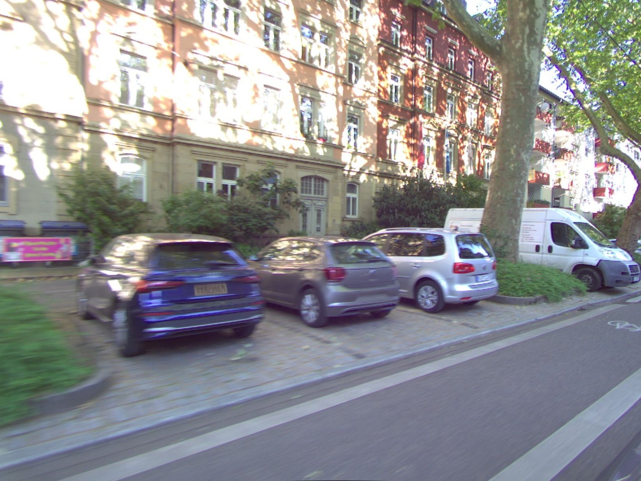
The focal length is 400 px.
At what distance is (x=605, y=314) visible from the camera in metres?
8.03

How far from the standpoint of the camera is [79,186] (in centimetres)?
1184

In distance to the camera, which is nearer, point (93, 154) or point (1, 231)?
point (1, 231)

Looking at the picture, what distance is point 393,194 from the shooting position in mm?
21694

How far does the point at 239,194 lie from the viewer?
1474 centimetres

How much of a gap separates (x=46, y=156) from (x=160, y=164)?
3601mm

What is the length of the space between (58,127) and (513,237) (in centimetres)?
1491

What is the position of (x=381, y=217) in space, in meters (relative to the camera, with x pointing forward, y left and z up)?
(21.76, -3.38, 1.22)

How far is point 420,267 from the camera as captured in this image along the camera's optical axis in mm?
7975

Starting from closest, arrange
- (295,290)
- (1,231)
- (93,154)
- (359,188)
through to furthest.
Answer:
(295,290), (1,231), (93,154), (359,188)

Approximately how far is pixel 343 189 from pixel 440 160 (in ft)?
28.3

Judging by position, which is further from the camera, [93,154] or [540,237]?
[93,154]

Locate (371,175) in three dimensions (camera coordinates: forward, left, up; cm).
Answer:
(2279, -297, 360)

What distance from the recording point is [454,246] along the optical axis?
7.52 metres

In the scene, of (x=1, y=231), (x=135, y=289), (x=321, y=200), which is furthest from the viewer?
(x=321, y=200)

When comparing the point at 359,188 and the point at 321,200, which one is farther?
the point at 359,188

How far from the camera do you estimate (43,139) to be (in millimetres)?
13644

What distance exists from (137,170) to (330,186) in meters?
8.87

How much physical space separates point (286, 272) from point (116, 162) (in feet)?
35.7

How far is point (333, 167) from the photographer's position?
20.2m

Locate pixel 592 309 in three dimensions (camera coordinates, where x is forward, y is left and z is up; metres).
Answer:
(8.49, -5.99, -1.46)

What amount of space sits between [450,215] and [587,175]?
3794 cm

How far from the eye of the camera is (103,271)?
5.69 meters
